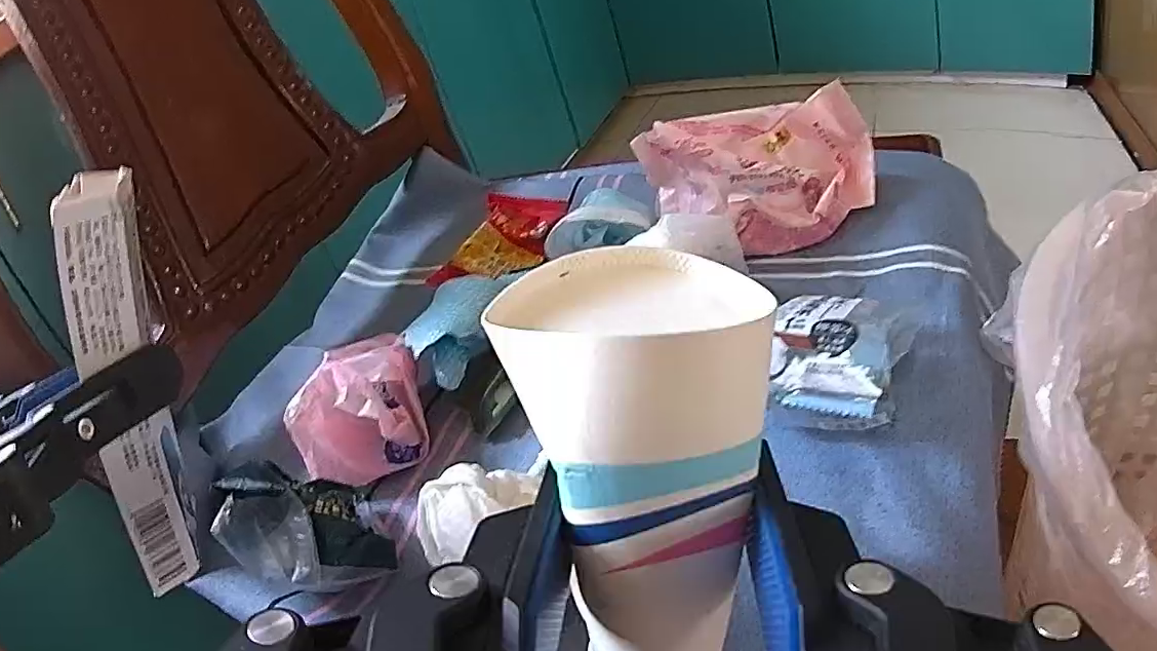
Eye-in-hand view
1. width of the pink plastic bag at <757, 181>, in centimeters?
Roughly 8.4 centimeters
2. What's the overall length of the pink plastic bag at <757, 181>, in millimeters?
Roughly 130 millimeters
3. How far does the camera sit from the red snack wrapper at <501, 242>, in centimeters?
Roughly 39.6 centimeters
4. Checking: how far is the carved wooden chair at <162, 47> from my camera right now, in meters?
Roughly 0.274 meters
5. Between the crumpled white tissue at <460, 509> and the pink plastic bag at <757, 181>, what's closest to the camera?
The crumpled white tissue
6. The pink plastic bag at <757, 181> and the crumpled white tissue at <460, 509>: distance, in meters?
Roughly 0.229 meters
